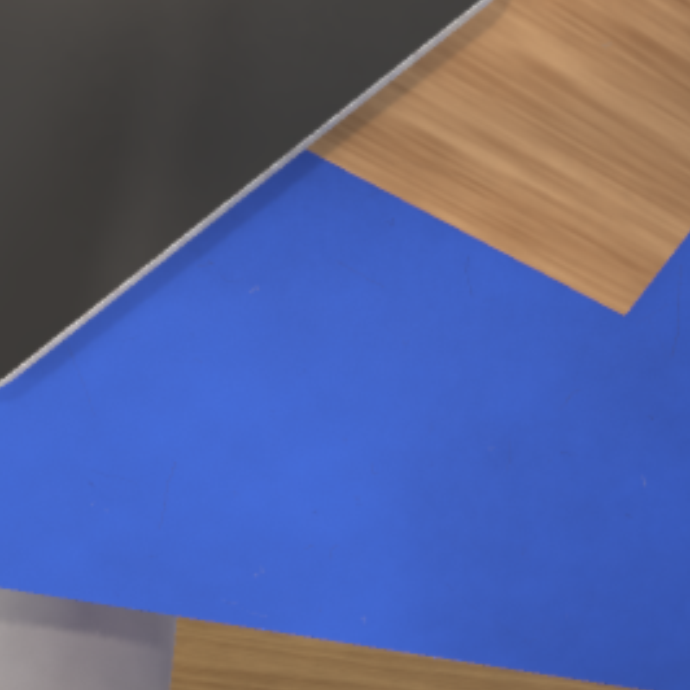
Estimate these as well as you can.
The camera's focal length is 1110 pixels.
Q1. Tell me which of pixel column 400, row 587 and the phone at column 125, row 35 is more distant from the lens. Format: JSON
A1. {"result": "pixel column 400, row 587"}

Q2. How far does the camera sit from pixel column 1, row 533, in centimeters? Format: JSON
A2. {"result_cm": 29.4}

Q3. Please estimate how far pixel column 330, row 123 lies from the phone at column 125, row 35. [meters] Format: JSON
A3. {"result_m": 0.044}

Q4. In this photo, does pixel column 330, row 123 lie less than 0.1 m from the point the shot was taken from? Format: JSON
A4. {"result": false}

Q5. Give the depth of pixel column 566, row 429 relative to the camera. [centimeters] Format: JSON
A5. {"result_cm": 28.7}

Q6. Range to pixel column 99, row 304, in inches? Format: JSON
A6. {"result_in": 10.0}

